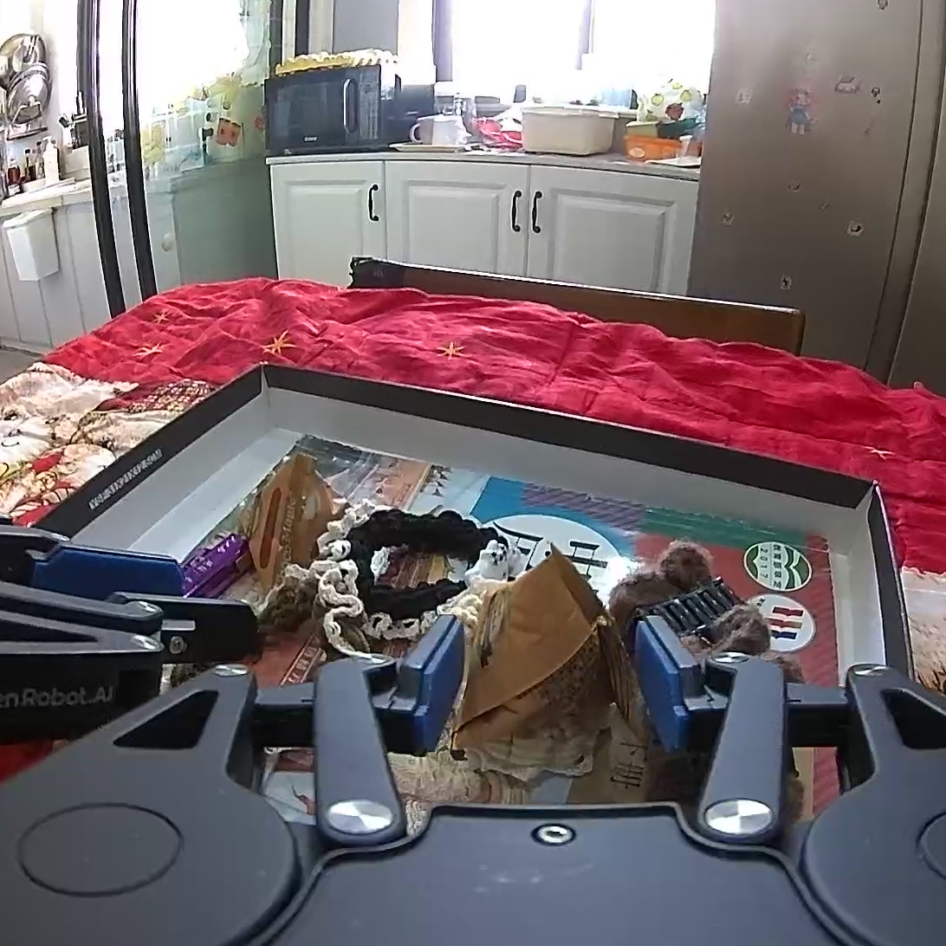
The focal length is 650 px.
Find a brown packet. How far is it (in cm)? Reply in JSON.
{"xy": [548, 656], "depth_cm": 15.5}
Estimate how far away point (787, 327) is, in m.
0.511
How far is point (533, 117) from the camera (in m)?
1.562
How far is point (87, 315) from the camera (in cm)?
210.4
